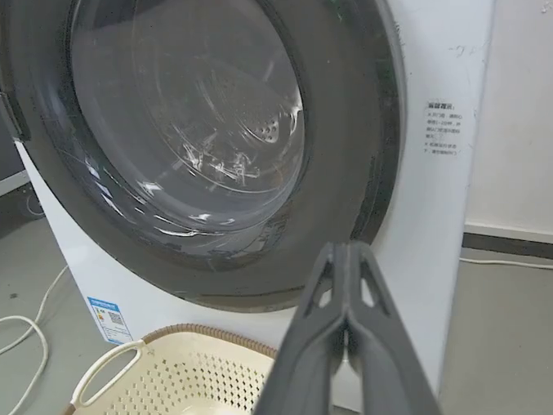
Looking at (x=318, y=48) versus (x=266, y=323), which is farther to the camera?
(x=266, y=323)

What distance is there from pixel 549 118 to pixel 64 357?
107.3cm

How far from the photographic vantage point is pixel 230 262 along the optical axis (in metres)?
0.488

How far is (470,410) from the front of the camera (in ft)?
1.916

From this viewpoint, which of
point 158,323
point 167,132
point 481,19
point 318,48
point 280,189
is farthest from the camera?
point 158,323

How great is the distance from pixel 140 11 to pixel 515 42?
2.161 feet

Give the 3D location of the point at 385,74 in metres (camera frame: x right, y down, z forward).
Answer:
(0.082, -0.100, 0.300)

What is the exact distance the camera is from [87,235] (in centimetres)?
65.1

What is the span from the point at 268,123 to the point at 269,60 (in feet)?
0.231

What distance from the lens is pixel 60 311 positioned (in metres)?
0.955

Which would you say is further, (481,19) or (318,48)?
(318,48)

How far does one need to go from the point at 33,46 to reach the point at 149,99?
0.131 metres

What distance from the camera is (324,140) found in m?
0.367

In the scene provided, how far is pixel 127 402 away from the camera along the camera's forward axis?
1.950ft

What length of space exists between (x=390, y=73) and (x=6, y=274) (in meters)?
1.182

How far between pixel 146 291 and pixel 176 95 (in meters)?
0.314

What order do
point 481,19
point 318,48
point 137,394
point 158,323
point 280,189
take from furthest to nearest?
point 158,323 → point 137,394 → point 280,189 → point 318,48 → point 481,19

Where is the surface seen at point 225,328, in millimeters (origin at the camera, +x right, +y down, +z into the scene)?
(-77, 185, 616)

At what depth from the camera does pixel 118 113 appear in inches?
21.58

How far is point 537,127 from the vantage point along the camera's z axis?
2.500 feet

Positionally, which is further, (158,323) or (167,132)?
(158,323)

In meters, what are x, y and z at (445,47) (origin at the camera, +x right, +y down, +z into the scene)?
(0.135, -0.129, 0.312)

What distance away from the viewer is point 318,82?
350mm
